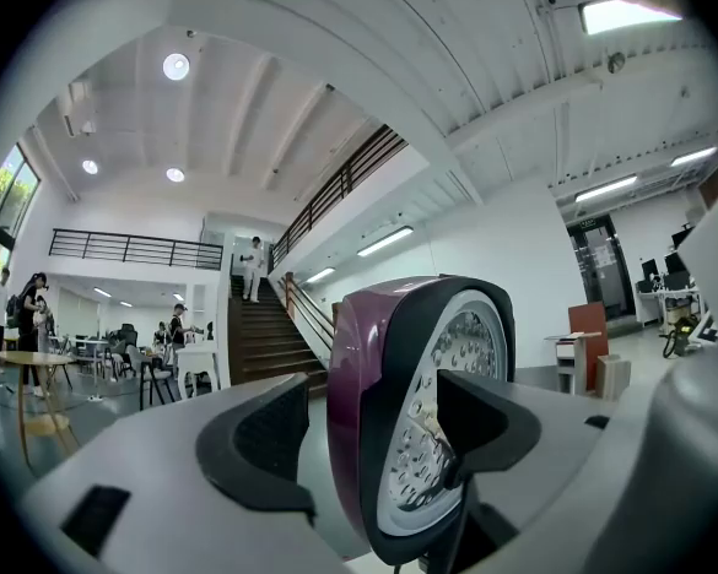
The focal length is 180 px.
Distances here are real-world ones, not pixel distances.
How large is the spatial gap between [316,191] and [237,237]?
3.571 metres

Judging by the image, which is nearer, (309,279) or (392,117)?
(392,117)

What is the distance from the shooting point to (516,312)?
6.324 ft

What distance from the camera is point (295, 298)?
4.101m

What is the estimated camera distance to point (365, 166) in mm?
2603

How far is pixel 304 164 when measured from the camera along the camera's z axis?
5.488 meters

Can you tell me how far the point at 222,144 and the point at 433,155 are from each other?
6368mm

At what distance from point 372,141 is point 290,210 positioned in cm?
533.4

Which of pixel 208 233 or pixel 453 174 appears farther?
pixel 208 233

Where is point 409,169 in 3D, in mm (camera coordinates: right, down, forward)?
(533, -1278, 1765)

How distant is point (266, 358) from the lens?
8.589 feet

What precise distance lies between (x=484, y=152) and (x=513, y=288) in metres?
1.731

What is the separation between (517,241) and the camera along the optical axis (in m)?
1.936

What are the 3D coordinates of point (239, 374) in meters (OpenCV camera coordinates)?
(-1.262, 0.923, 1.689)

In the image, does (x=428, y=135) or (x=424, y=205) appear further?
(x=424, y=205)

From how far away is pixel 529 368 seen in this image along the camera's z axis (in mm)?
1709

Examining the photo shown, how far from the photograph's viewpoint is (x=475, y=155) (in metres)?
1.615
